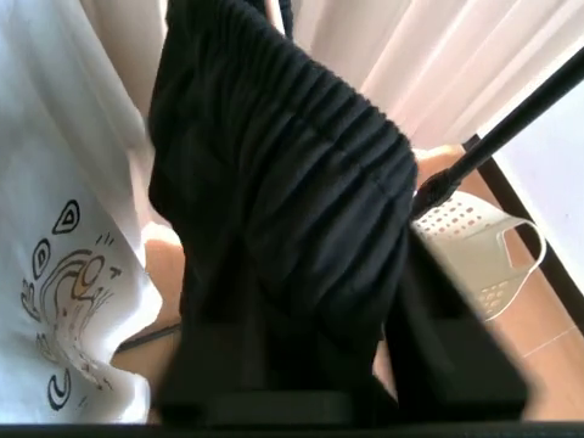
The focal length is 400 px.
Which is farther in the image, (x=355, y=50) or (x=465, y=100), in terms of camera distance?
(x=465, y=100)

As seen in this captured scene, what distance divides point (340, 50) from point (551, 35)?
0.719 metres

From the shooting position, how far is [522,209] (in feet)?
4.545

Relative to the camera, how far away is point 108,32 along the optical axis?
1.768 feet

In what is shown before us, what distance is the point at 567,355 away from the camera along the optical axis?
1.317m

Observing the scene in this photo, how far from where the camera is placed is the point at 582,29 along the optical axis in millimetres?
1148

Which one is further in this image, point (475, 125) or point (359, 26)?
point (475, 125)

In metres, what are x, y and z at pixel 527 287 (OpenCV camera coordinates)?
(0.817, 0.239, 1.362)

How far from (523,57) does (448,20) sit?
0.445m

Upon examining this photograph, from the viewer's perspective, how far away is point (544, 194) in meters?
1.292

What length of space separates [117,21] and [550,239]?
1.394m

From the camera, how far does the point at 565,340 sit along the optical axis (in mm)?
1339

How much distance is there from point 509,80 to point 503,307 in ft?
2.385

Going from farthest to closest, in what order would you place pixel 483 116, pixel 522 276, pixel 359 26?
pixel 483 116 → pixel 522 276 → pixel 359 26

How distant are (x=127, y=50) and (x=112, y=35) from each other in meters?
0.028

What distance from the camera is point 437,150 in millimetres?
1523

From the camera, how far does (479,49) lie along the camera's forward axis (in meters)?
1.039

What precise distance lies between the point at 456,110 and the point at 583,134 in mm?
362

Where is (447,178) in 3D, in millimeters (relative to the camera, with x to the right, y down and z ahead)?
(176, -46, 448)

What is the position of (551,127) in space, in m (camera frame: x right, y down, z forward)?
(0.812, -0.287, 1.226)

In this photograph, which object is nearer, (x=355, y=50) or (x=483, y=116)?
(x=355, y=50)

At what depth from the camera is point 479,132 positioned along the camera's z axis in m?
1.546

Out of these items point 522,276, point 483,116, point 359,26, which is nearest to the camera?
point 359,26
